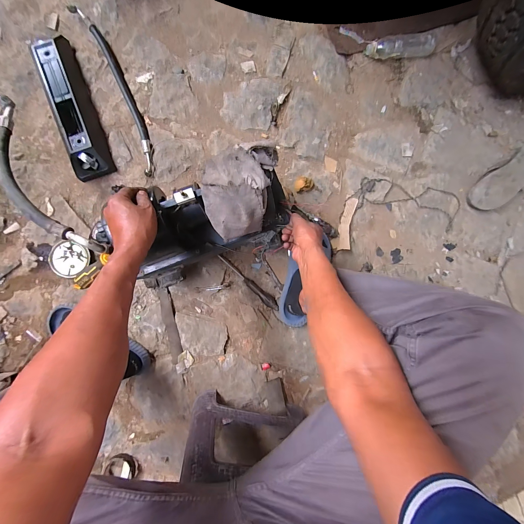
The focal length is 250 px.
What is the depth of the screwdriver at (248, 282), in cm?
74.1
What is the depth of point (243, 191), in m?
0.43
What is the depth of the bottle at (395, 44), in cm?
75.4
